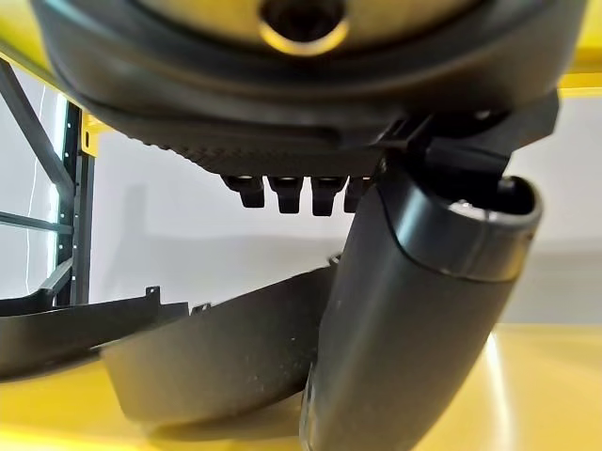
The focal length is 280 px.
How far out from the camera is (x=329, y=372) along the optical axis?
0.088 metres

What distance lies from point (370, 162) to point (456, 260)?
34 millimetres

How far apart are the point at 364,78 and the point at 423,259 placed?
0.131 ft

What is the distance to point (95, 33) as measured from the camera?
0.045m

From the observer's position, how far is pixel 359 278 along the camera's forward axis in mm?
77

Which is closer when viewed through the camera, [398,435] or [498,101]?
[498,101]

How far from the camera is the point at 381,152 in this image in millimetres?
73

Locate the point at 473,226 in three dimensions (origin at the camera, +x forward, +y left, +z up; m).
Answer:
(0.059, -0.033, 0.002)

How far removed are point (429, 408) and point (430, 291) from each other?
40 mm

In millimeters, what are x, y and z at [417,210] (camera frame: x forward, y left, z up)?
(64, -23, 6)

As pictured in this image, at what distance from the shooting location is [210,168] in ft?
0.283

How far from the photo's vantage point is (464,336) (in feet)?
0.239

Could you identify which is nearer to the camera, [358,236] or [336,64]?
[336,64]

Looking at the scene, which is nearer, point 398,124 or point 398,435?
point 398,124

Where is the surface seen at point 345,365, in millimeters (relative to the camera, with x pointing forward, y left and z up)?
(82, -9, -37)

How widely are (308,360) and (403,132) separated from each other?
0.312 ft

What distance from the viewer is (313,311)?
113 millimetres

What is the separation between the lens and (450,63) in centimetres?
4.9

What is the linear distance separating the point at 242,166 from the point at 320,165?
2.4cm

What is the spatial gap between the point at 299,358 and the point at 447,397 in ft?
0.188

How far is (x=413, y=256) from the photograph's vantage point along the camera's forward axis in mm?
66
